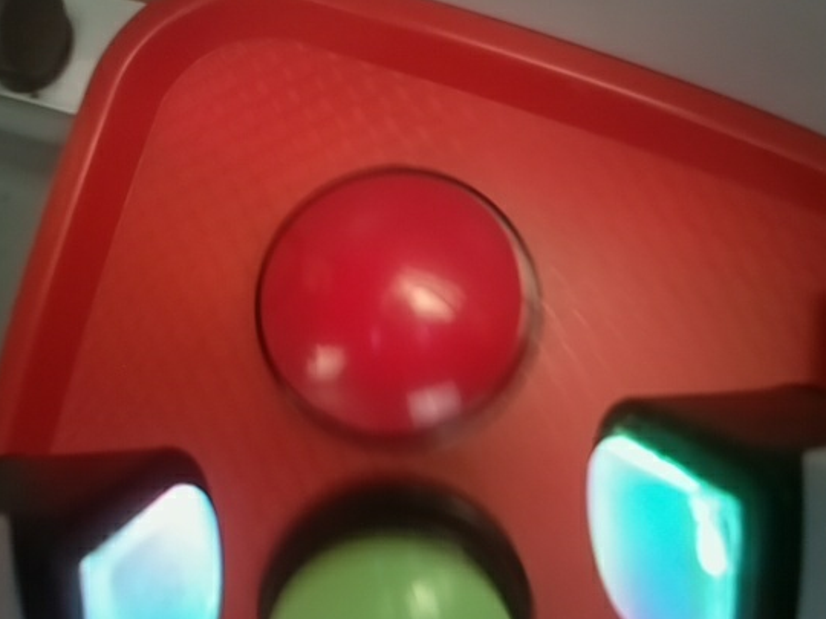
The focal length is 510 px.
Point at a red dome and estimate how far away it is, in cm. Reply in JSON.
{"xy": [396, 303], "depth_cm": 13.8}
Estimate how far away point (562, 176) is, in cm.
17.0
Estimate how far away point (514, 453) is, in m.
0.17
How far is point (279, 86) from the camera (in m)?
0.17
